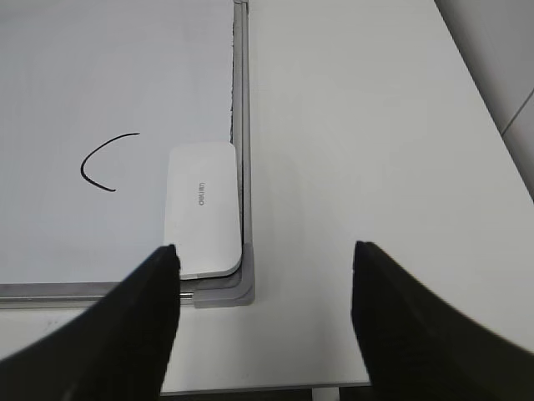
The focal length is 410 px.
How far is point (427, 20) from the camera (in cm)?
56.0
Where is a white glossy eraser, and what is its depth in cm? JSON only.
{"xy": [203, 225], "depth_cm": 33.8}
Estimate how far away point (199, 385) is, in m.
0.30
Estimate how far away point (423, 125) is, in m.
0.45
